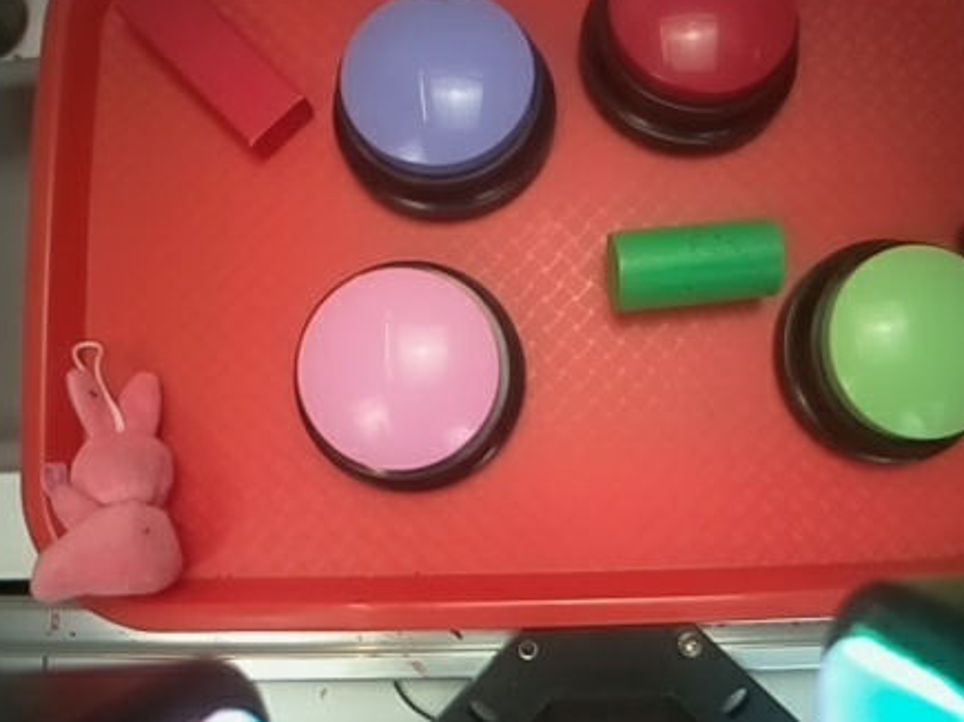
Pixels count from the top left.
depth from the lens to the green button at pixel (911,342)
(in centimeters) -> ~25.3 centimeters.
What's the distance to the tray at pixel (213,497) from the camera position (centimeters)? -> ~28.1 centimeters.
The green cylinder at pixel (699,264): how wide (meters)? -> ~0.029 meters.
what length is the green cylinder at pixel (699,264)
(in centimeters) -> ~6.4 centimeters.
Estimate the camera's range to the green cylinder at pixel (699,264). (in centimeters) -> ~26.1 centimeters.
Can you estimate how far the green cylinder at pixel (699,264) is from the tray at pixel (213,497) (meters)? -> ~0.204 meters.
